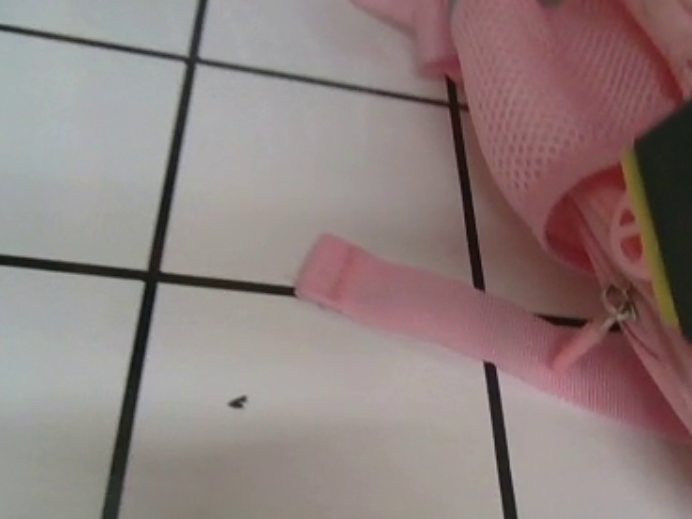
### Distance, pixel column 418, row 260 to pixel column 94, row 232? In millimeters, please.
98

### Pixel column 392, row 328 from pixel column 531, row 209, distance? In millimeters, please.
53

### Give me the depth of pixel column 666, row 299. In millimeters, please.
123

